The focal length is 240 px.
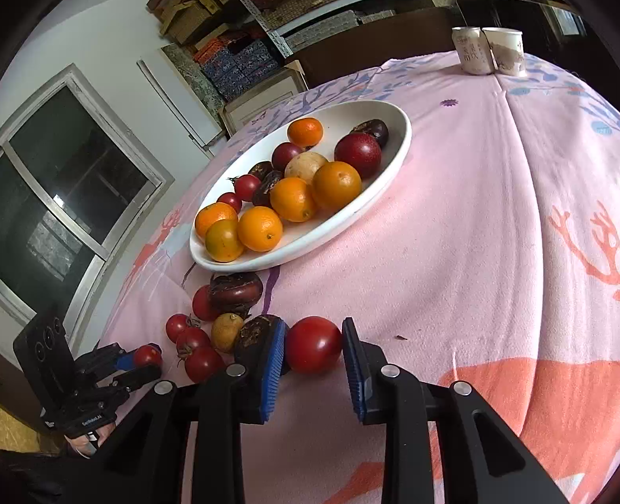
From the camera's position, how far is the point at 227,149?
57.1 centimetres

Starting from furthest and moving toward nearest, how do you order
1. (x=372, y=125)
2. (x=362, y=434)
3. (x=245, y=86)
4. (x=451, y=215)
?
(x=245, y=86), (x=372, y=125), (x=451, y=215), (x=362, y=434)

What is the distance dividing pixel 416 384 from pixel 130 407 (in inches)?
11.04

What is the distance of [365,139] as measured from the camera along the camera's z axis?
0.175 meters

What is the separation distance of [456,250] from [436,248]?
0.013 m

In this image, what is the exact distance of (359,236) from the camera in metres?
0.172

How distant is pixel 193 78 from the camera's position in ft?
3.955

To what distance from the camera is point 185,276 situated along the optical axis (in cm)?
27.8

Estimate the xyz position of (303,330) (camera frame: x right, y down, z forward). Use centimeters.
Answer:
(-0.3, 3.9, 11.8)

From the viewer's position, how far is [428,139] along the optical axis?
8.03 inches

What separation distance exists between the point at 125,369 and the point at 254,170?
27.3 cm

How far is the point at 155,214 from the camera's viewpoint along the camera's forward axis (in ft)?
3.799

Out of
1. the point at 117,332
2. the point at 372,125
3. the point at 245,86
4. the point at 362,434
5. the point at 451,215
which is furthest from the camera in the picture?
the point at 245,86

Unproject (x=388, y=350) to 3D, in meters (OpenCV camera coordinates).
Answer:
(0.040, 0.050, 0.112)

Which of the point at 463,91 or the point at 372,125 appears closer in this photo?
the point at 372,125

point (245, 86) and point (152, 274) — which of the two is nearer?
point (152, 274)

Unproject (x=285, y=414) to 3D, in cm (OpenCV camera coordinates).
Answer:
(-1.4, 9.0, 11.3)

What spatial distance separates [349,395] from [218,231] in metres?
0.160

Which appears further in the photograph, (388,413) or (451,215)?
(451,215)

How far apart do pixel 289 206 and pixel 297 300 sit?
7.0cm

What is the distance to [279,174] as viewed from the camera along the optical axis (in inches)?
8.94

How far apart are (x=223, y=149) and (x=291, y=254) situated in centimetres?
57.5

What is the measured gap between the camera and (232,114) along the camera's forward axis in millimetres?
1338
